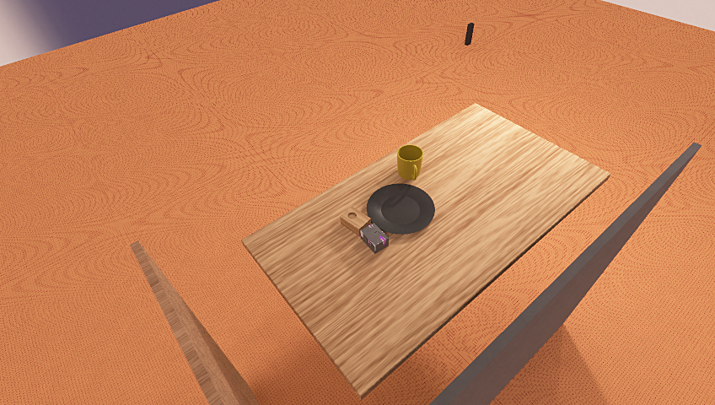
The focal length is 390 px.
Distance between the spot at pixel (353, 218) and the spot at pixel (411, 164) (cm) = 26.6
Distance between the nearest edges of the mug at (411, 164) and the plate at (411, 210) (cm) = 1.7
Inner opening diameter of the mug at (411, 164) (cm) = 7.8
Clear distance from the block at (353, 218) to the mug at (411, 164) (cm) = 21.2
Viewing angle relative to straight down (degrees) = 43
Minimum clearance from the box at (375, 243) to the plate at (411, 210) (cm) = 0.9
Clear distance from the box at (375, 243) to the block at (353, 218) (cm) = 0.8
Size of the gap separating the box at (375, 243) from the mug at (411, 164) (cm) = 22.1
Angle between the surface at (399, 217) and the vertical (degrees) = 90
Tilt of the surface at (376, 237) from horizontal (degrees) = 0
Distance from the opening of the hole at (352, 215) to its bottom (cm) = 1.0
